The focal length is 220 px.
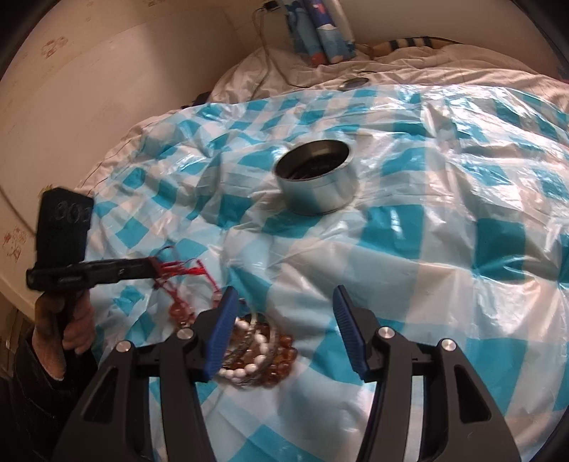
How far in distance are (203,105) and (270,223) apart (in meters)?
0.53

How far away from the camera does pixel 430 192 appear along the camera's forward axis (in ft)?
0.56

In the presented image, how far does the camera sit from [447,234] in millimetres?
147

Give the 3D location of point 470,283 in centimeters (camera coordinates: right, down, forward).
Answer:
(14.3, 3.5, 12.1)

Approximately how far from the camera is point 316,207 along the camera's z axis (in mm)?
234

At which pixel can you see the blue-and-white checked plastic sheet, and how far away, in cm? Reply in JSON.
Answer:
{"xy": [391, 249], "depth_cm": 16.4}

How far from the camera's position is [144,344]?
18.7 cm

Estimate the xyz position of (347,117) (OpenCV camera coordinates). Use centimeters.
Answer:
(12.1, -23.5, 36.9)

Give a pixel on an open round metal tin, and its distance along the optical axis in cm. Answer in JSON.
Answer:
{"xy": [317, 178], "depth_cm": 20.9}

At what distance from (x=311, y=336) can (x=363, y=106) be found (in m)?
0.45

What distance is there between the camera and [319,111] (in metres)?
0.45

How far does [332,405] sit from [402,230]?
0.15 m

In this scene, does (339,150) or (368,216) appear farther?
(339,150)

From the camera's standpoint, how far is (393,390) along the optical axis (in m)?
0.05

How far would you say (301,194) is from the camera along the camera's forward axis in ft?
0.75

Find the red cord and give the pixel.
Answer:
[178, 272]

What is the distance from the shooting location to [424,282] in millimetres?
131

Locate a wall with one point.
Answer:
(89,107)

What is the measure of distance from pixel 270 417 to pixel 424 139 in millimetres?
380

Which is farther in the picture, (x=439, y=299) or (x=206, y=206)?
(x=206, y=206)

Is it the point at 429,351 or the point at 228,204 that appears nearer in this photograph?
the point at 429,351
